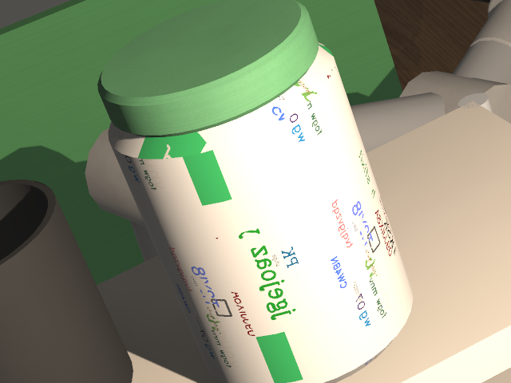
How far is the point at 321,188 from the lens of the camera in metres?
0.46

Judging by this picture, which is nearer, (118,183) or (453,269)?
(453,269)

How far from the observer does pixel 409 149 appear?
628 mm

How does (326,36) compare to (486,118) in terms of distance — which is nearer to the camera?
(486,118)

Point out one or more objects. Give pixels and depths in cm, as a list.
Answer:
- jar [257, 192]: 45.4 cm

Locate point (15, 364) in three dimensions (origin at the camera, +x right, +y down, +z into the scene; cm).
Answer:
(-8.5, 6.1, 49.8)

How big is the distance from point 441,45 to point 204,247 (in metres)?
3.44

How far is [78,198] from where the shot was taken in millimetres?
1513

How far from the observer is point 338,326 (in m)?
0.48

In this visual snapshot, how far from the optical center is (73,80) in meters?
1.46

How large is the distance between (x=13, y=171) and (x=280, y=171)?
1.06 m

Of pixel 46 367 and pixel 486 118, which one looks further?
pixel 486 118

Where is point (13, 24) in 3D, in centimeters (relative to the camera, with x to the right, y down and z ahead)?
(-24.6, -17.0, 143.8)

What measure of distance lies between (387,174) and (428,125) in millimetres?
41

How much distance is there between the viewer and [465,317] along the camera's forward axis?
50.6 centimetres

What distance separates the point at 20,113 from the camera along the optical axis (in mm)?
1460

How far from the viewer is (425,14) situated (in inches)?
159.68

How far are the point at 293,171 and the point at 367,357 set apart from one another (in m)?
0.08
